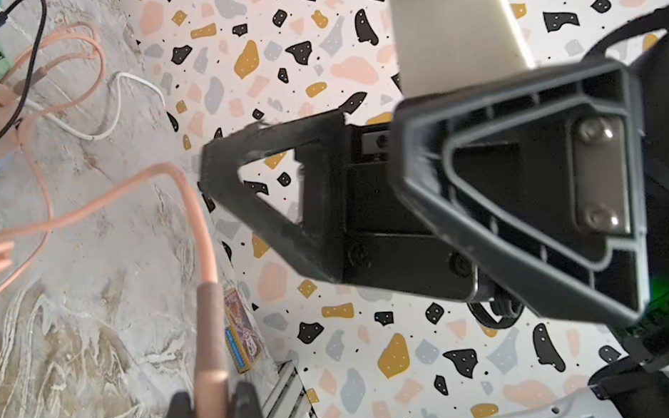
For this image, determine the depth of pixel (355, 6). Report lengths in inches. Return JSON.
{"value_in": 31.3}
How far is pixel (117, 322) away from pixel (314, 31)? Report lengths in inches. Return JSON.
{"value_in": 22.0}
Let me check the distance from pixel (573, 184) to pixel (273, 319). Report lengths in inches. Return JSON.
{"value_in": 28.0}
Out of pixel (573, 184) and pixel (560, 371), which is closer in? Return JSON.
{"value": "pixel (573, 184)"}
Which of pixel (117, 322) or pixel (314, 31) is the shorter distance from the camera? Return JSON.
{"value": "pixel (117, 322)"}
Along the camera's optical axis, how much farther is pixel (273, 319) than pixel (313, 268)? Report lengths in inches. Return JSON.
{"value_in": 24.7}
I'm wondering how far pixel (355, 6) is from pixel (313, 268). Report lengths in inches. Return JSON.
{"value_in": 27.1}
